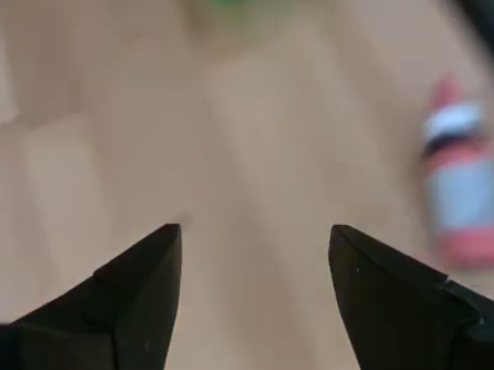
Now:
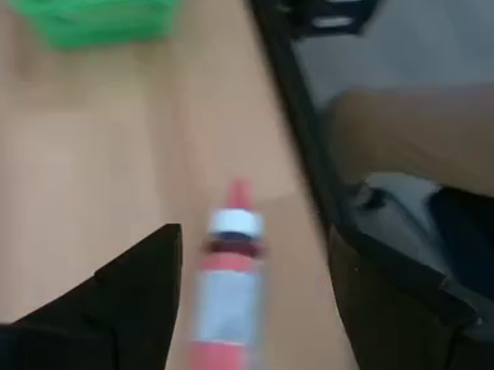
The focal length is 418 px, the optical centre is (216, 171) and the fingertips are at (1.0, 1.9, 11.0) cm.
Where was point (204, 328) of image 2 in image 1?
[449, 219]
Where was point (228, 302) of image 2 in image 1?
[466, 193]
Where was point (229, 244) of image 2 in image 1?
[449, 141]
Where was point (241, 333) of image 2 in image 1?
[487, 216]
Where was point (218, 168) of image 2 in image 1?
[412, 74]
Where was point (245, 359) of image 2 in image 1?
out of view
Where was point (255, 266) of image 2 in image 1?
[483, 155]
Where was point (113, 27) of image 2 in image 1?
out of view
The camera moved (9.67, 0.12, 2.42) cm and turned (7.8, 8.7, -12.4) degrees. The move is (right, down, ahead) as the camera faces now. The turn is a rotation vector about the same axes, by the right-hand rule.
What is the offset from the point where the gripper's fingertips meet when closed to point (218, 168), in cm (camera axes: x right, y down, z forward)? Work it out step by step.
In image 1: (412, 74)
Lens distortion: small
With the camera's turn undone = (412, 74) rotated by (-7.8, -8.7, 12.4) degrees = (346, 170)
Disparity in x = 346 − 218 = 128 px
Pixels from centre = 346 − 216 = 130 px
Depth = (focal length × move right − pixels from centre × move ahead) / disparity = (418 × 9.67 − 130 × 2.42) / 128 = (4042.06 − 314.6) / 128 = 3727.46 / 128 = 29.1 cm
Right of the camera = (x − centre x) × depth / focal length = (218 − 216) × 29.1 / 418 = 0.1 cm
Down from the camera = (y − centre y) × depth / focal length = (168 − 171) × 29.1 / 418 = -0.2 cm
Offset = (right, down, depth) − fingertips = (0.1, -0.2, 29.1) − (1.0, 1.9, 11.0) = (-0.9, -2.1, 18.1) cm
If I closed now, would that point be between the fingertips? no
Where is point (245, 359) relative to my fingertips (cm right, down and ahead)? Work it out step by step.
In image 1: out of view, so can't triangulate
Depth ≈ 22.0 cm
Right of the camera = (x − centre x) × depth / focal length = (245 − 216) × 22.0 / 418 = 1.5 cm
Down from the camera = (y − centre y) × depth / focal length = (359 − 171) × 22.0 / 418 = 9.9 cm
Offset = (right, down, depth) − fingertips = (1.5, 9.9, 22.0) − (1.0, 1.9, 11.0) = (0.5, 8.0, 11.0) cm
If I closed now, would that point be between the fingertips? no
